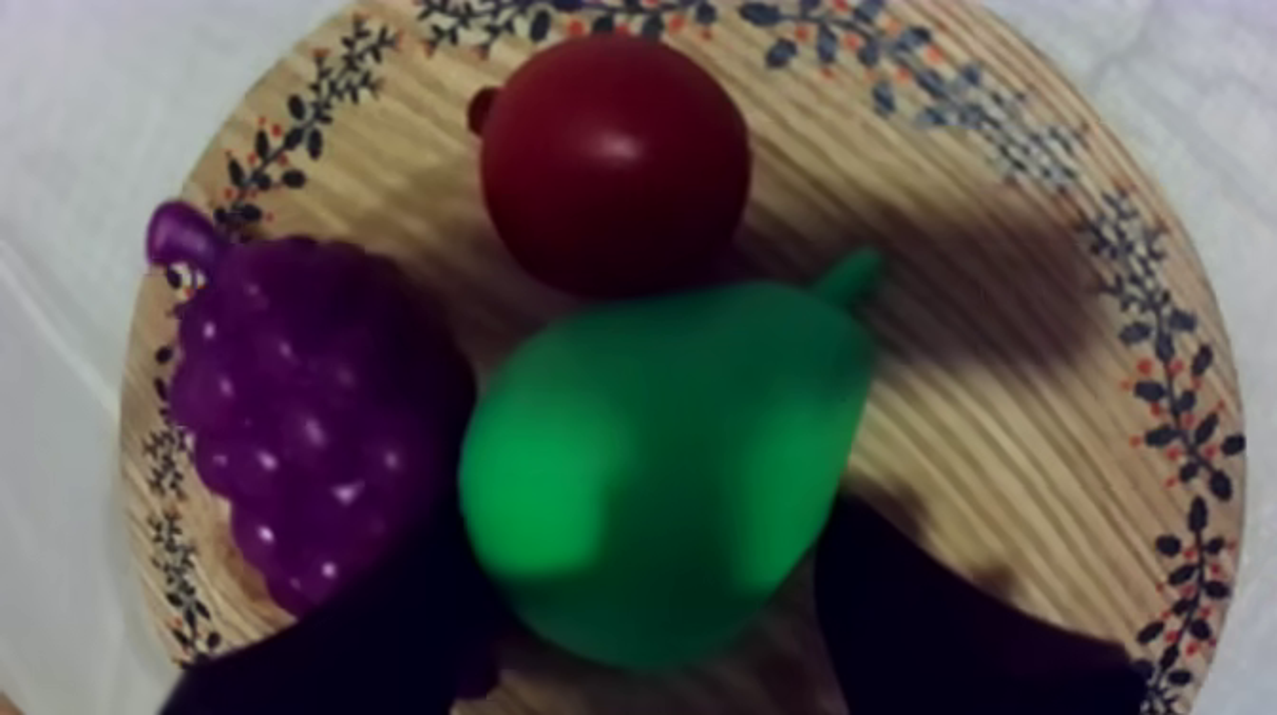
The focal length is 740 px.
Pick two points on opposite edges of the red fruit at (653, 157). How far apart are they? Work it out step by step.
Physical size ≈ 4.9 cm
Opposite edges: (484, 190), (747, 140)
Size in pixels = √((747 − 484)² + (190 − 140)²) = 268 px
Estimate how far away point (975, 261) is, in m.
0.15
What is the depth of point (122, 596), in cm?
22.3
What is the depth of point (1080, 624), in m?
0.15
